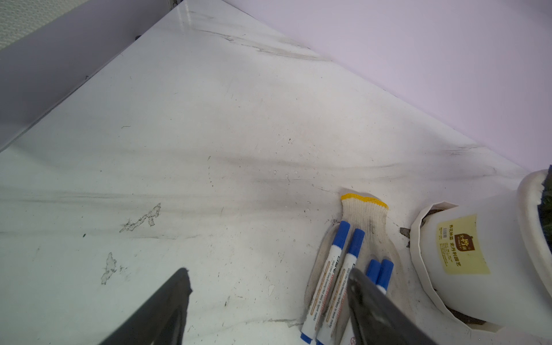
The plant pot at (484, 259) is where the white marker pen at (311, 324) has to end up. Which way does it move, left or right?
A: right
B: left
Answer:
A
If the gripper travels 3.5 cm the way it's pointing, do its fingertips stop short of the point level with the white marker pen at (311, 324)?
A: No
B: Yes
Answer:
B
Looking from the plant pot at (484, 259) in the image, is the white marker pen at (311, 324) up or down?
A: up
B: down
Answer:
B
